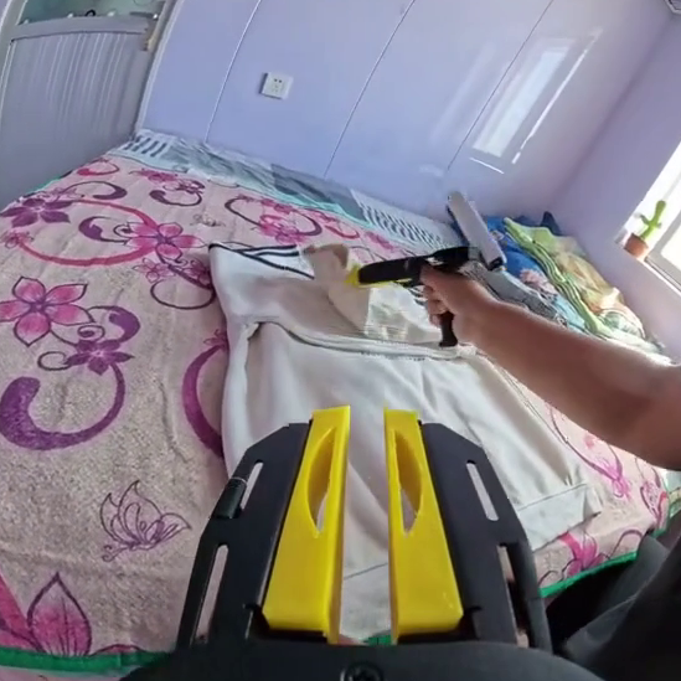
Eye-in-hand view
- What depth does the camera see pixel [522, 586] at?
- Around 5.3cm.
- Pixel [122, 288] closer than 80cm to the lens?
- Yes.
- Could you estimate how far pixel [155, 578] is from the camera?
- Around 18.9cm.
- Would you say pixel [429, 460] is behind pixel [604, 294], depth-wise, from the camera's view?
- No.
